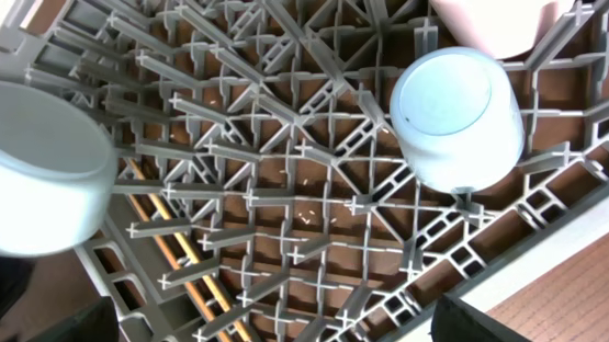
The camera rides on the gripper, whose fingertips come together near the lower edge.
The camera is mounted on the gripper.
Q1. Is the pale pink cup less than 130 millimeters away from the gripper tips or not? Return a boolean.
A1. False

